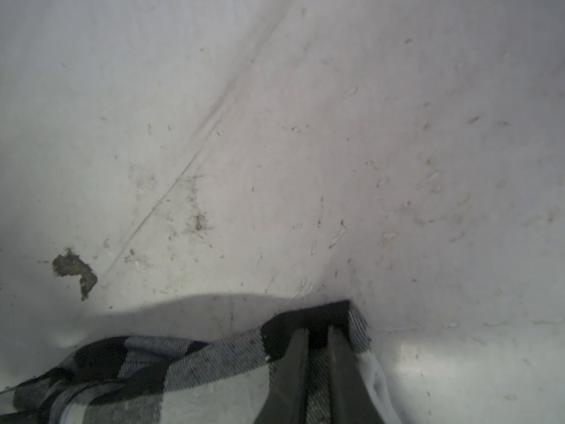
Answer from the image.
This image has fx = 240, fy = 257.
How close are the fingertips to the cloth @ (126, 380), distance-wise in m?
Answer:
Estimated at 0.095 metres.
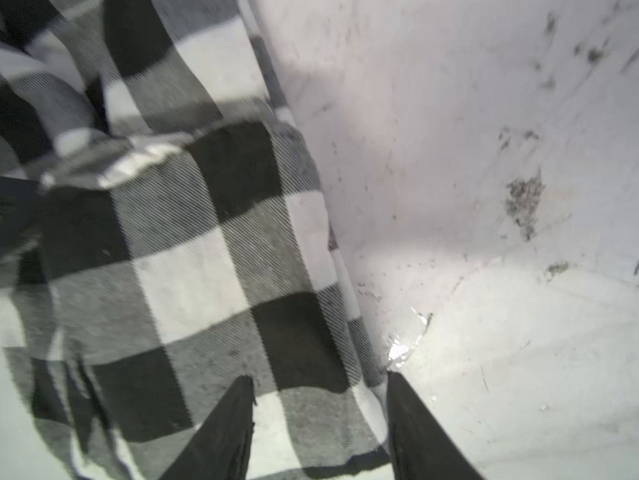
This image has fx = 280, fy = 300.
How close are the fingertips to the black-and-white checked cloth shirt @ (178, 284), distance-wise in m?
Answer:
Estimated at 0.073 metres.
